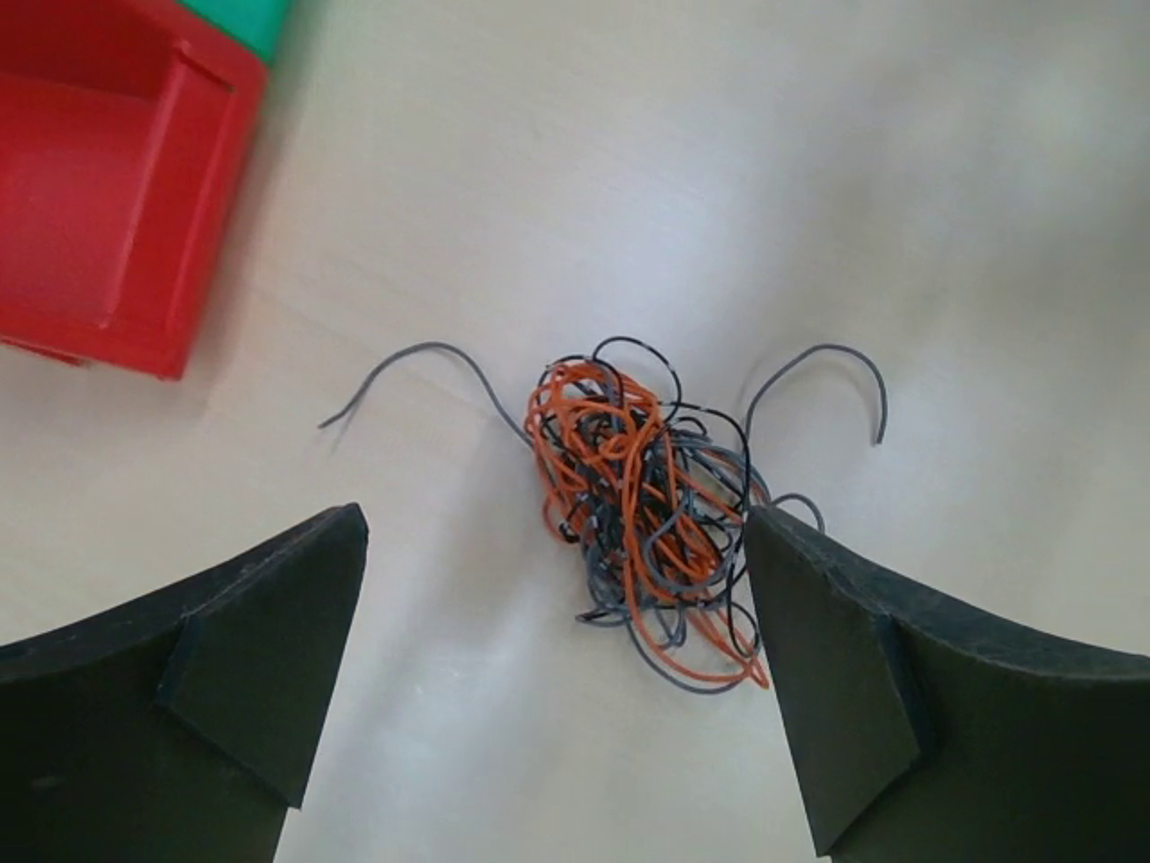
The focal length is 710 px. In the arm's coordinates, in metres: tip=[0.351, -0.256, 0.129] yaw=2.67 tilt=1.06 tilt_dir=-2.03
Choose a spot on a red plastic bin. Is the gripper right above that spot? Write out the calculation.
Red plastic bin: at (130, 99)
Spot straight below the gripper: (571, 537)
Error right in the image ≈ -0.174 m
Error up in the image ≈ 0.173 m
Image right, in the arm's axes = (cos(yaw), sin(yaw)) = (cos(2.67), sin(2.67)) = (-0.891, 0.454)
Image up, in the arm's axes = (-sin(yaw), cos(yaw)) = (-0.454, -0.891)
Move = error right × image right + error up × image up = -0.174 × (-0.891, 0.454) + 0.173 × (-0.454, -0.891) = (0.076, -0.233) m
Goal = tip + move = (0.351, -0.256) + (0.076, -0.233) = (0.427, -0.489) m
Length of the move = √(0.076² + (-0.233)²) = 0.245 m
Lined up (within 0.02 m)? 0.245 ≥ 0.02, so no
